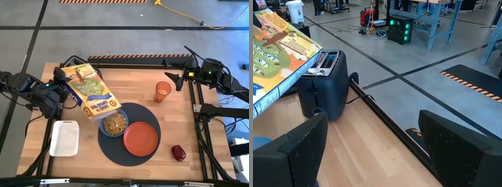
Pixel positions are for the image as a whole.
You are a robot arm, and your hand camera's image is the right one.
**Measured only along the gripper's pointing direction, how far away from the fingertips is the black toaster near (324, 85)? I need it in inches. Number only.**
15.5

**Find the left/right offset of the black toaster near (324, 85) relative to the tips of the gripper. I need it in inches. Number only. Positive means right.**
-3.9

